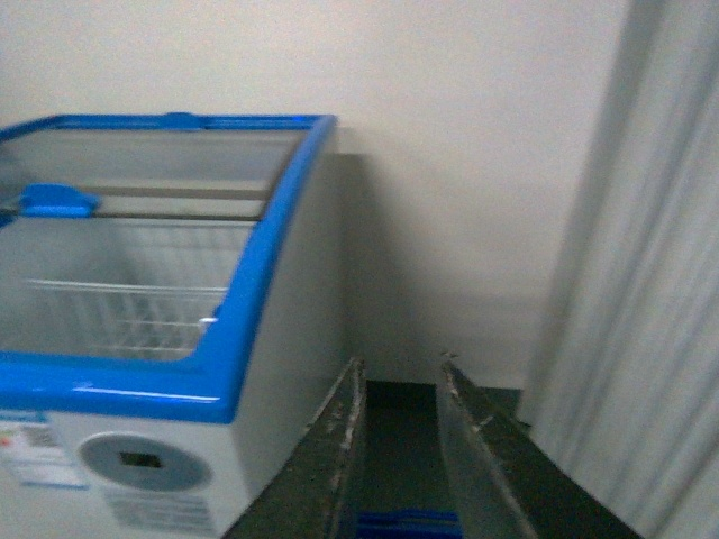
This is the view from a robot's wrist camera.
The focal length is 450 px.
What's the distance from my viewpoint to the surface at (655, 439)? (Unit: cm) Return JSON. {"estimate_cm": 55.3}
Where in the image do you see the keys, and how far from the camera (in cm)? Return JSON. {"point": null, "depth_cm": null}
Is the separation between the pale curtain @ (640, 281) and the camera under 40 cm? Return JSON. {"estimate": false}
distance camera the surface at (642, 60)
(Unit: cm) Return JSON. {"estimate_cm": 59.8}
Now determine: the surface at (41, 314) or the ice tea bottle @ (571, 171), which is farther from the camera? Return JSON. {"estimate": null}
